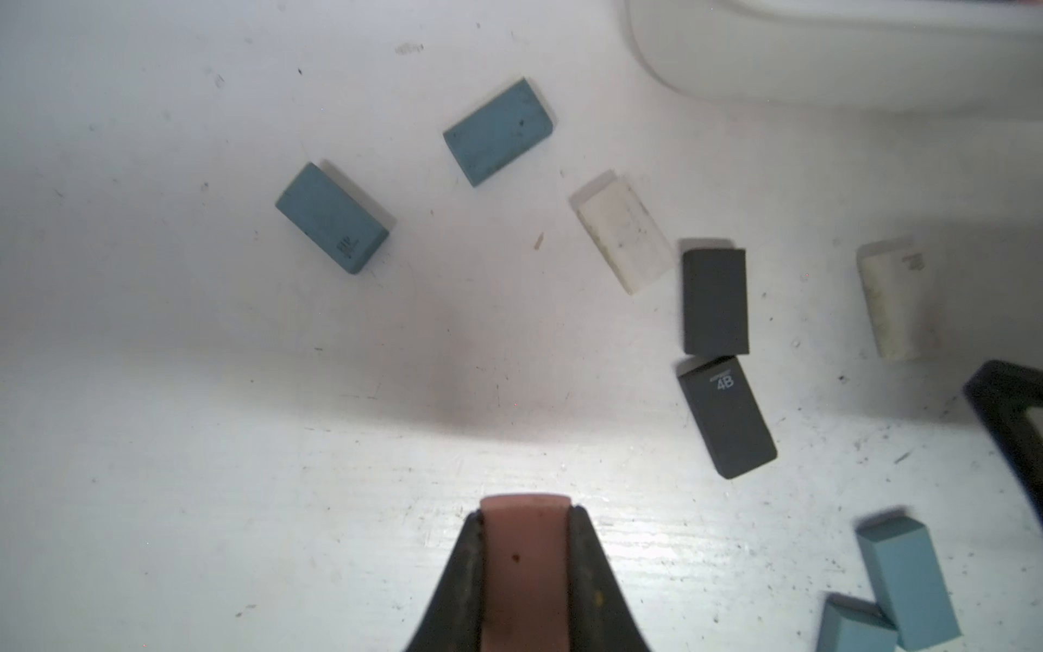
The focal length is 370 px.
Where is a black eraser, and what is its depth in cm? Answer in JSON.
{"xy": [715, 386], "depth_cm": 15.7}
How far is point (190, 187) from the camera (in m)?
0.173
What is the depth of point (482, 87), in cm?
17.3
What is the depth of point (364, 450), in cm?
16.7
